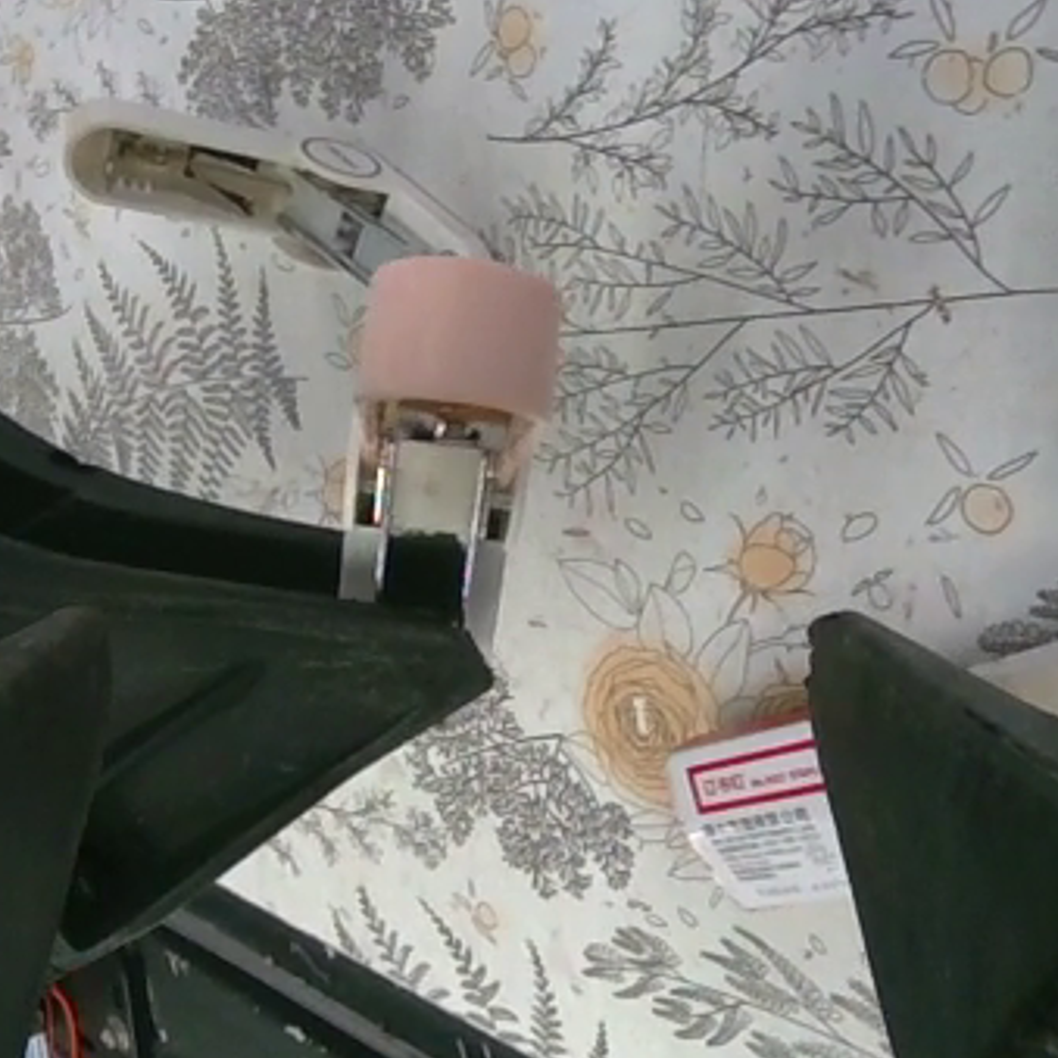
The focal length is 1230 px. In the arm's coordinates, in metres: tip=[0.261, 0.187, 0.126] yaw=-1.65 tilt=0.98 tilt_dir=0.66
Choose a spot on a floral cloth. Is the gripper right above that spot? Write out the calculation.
Floral cloth: pixel (956, 101)
Spot straight below the gripper: (915, 495)
Offset right in the image ~ 0.002 m
Offset up in the image ~ 0.071 m
Image right, in the arm's axes = (cos(yaw), sin(yaw)) = (cos(-1.65), sin(-1.65)) = (-0.079, -0.997)
Image up, in the arm's axes = (-sin(yaw), cos(yaw)) = (0.997, -0.079)
Move = offset right * image right + offset up * image up = 0.002 * (-0.079, -0.997) + 0.071 * (0.997, -0.079) = (0.071, -0.008) m
Goal = tip + move = (0.261, 0.187) + (0.071, -0.008) = (0.332, 0.179) m
Length of the move = sqrt(0.071**2 + (-0.008)**2) = 0.071 m
Lined up (within 0.02 m)? 0.071 >= 0.02, so no
